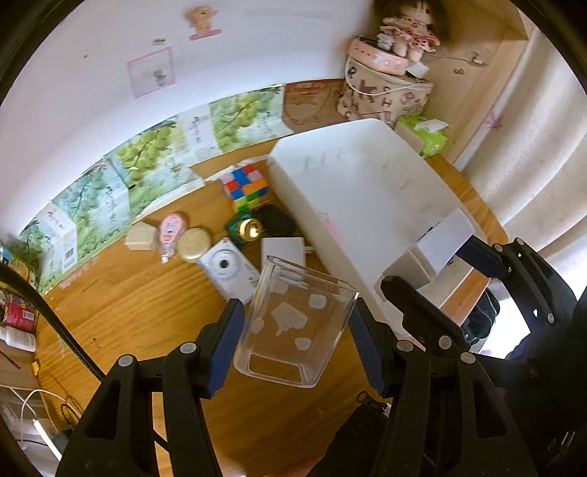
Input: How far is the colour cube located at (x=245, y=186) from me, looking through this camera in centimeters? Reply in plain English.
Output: Its depth is about 31.1 centimeters.
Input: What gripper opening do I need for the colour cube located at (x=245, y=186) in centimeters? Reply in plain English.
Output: Something like 6.0 centimeters.
